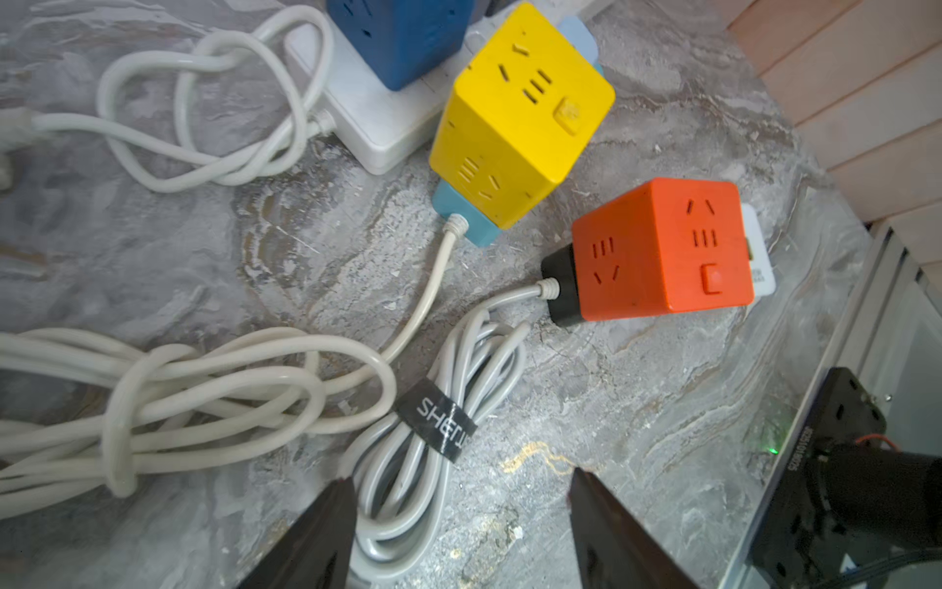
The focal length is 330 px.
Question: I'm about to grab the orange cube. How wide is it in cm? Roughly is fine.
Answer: 6

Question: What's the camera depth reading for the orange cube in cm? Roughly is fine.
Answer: 15

